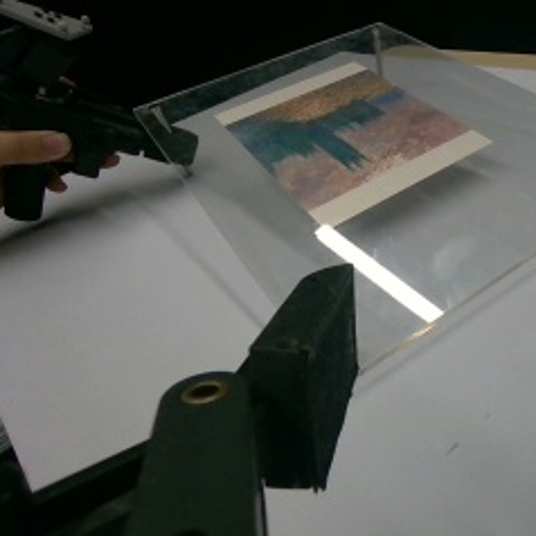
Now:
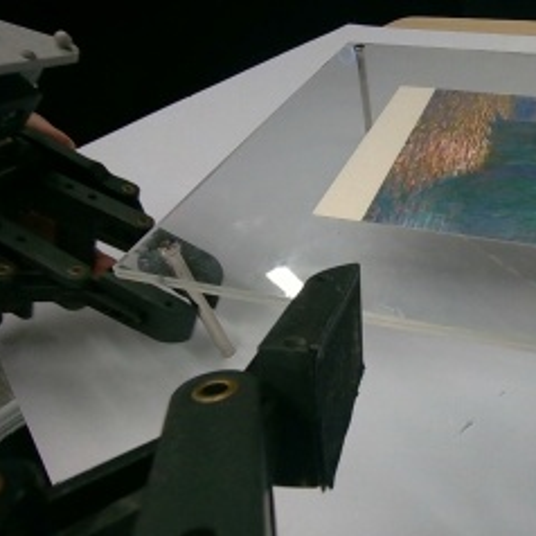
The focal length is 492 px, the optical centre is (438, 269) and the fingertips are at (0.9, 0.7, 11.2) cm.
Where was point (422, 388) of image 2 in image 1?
[409, 409]
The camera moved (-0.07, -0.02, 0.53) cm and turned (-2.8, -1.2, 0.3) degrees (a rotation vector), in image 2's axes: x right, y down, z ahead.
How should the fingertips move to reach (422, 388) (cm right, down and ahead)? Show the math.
In image 1: (409, 409)
Lens distortion: small
Without the rotation = (409, 409) rotated by (2.8, 1.2, -0.3) degrees = (420, 383)
Disparity in y = 383 - 388 = -5 px, too small to triangulate
Estimated depth ≈ 19.9 cm
Right of the camera = (x - centre x) · depth / focal length = (422 - 438) · 19.9 / 492 = -0.6 cm
Down from the camera = (y - centre y) · depth / focal length = (388 - 269) · 19.9 / 492 = 4.8 cm
Offset = (right, down, depth) - fingertips = (-0.6, 4.8, 19.9) - (0.9, 0.7, 11.2) = (-1.5, 4.1, 8.7) cm
If I closed now, would that point be between the fingertips? no
